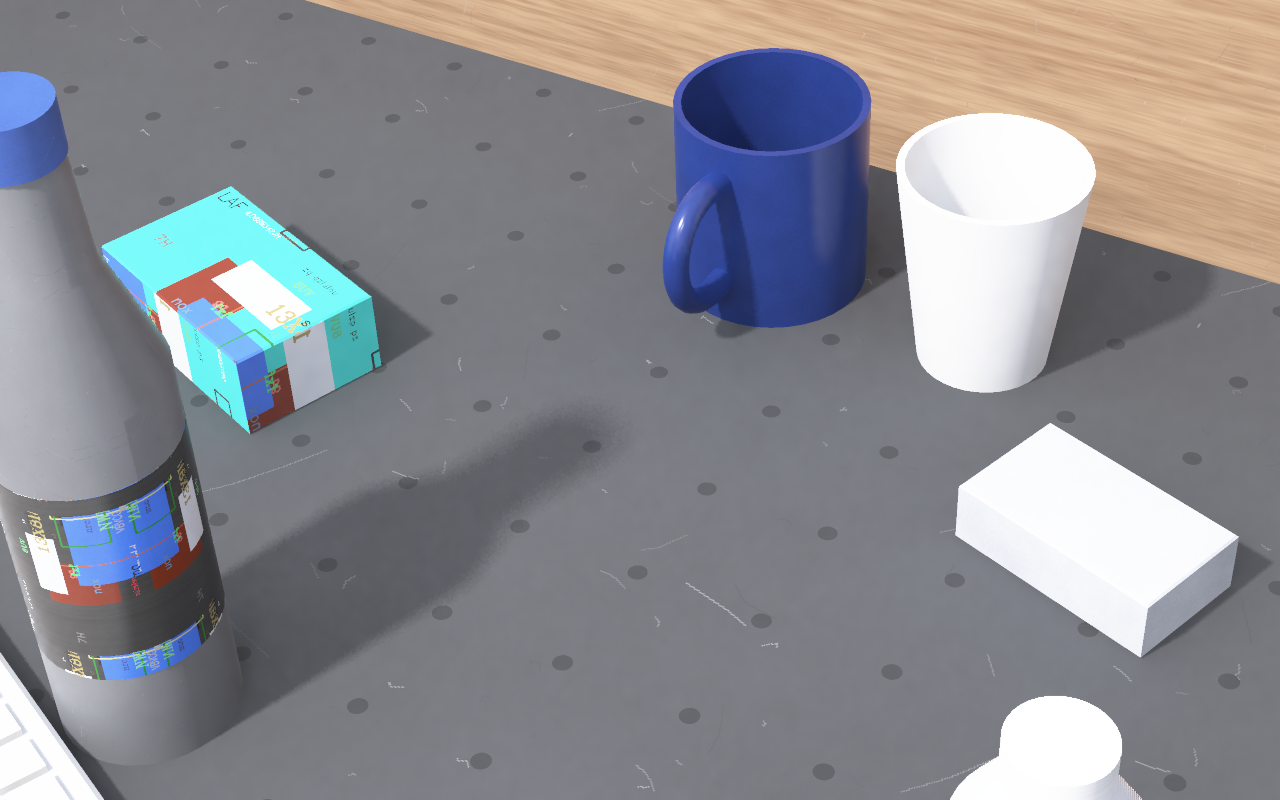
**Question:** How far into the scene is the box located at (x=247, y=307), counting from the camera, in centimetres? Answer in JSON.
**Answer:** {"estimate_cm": 85.5}

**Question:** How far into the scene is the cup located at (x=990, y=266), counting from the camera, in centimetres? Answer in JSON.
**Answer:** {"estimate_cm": 80.8}

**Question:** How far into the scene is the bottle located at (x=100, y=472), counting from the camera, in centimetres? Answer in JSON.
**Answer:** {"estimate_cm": 65.3}

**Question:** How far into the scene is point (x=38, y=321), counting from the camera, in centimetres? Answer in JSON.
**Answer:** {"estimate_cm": 63.0}

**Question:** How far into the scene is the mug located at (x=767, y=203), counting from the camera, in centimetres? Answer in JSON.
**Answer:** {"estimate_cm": 85.2}

